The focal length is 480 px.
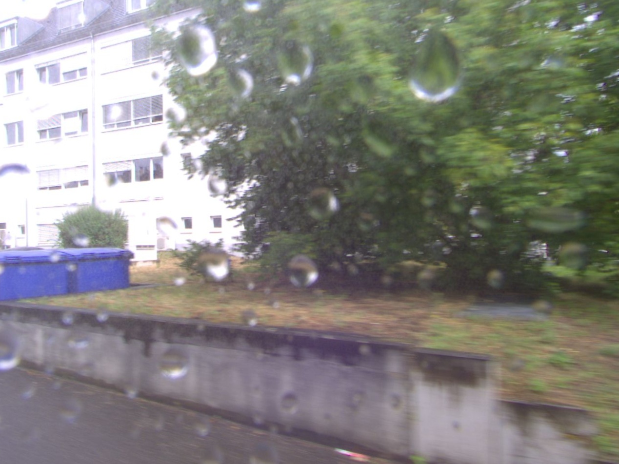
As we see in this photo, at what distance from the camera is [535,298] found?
6463mm

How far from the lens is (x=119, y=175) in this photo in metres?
27.1

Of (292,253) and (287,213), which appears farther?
(287,213)

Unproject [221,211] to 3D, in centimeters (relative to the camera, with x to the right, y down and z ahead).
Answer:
(-422, -94, 2257)

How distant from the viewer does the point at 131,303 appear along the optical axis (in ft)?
17.3

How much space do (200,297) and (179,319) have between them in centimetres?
186

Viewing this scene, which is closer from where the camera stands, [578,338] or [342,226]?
[578,338]

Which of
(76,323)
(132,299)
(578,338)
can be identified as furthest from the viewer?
(132,299)

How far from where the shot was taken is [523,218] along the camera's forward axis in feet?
17.8

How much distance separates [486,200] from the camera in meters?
5.79

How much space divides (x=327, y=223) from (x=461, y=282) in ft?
7.15

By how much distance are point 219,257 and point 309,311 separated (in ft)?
11.6

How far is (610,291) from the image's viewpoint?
6.58 meters

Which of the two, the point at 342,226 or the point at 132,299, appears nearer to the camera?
the point at 132,299

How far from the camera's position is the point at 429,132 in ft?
16.5

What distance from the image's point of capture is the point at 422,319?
4734 mm

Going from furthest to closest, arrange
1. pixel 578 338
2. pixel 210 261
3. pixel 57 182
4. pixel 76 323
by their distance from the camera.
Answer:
pixel 57 182 → pixel 210 261 → pixel 76 323 → pixel 578 338

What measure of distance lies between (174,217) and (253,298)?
18542 millimetres

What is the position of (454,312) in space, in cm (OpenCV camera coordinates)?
(146, 79, 509)

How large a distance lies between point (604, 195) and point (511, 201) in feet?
2.54

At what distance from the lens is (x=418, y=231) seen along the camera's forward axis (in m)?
5.64

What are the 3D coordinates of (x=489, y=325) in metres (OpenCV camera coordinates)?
(1.62, 0.83, 4.60)

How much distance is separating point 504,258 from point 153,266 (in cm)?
1186
